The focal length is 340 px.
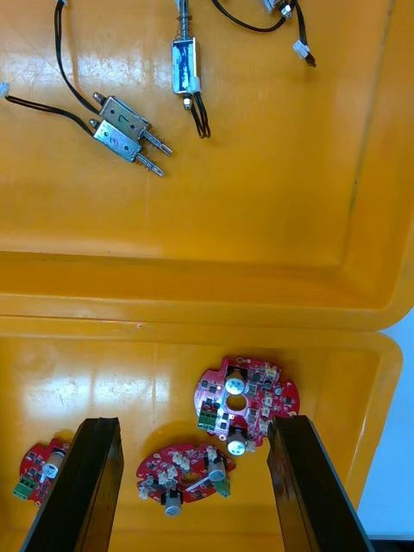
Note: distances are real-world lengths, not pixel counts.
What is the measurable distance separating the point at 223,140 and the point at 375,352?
0.175 meters

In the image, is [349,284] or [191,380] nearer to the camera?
[349,284]

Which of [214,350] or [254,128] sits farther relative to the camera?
[214,350]

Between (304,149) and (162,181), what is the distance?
0.103 meters

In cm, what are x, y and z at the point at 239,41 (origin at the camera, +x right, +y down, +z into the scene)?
(2.6, -14.5, 21.5)

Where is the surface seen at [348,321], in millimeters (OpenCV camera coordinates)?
(93, 33, 210)

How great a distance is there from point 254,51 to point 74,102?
0.405ft

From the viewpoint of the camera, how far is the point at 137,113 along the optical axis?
228mm

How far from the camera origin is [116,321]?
20.8 cm

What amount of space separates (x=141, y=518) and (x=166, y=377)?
0.182 meters

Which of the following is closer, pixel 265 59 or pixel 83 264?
pixel 265 59

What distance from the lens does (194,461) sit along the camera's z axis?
0.311 metres

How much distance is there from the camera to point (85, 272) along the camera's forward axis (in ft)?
0.777

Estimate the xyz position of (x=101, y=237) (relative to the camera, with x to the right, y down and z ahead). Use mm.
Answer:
(-74, -23, 256)

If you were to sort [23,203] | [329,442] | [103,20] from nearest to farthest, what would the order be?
[103,20] < [23,203] < [329,442]

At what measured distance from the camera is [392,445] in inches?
13.00

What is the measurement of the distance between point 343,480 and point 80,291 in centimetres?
24.6

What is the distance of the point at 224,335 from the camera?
0.213m

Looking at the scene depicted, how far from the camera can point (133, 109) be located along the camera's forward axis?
227 mm

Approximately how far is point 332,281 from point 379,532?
1.071 ft

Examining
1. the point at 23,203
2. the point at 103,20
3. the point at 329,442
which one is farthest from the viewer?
the point at 329,442

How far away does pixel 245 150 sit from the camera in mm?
238

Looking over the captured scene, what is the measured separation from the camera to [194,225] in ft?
0.835
